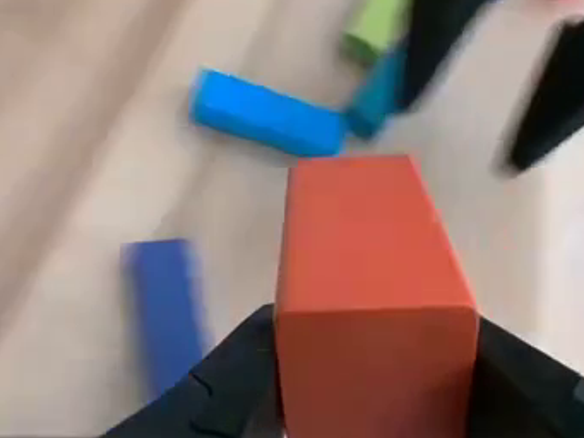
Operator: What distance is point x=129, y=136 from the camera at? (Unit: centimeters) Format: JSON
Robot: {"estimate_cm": 26}
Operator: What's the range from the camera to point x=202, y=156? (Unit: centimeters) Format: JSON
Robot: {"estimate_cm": 27}
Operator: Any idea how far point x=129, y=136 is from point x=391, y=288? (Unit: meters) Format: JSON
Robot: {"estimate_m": 0.21}
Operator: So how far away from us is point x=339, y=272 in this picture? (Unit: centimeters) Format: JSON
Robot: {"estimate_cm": 9}
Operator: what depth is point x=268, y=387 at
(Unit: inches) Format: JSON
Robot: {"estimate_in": 3}
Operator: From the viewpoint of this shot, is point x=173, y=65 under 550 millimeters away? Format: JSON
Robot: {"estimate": true}
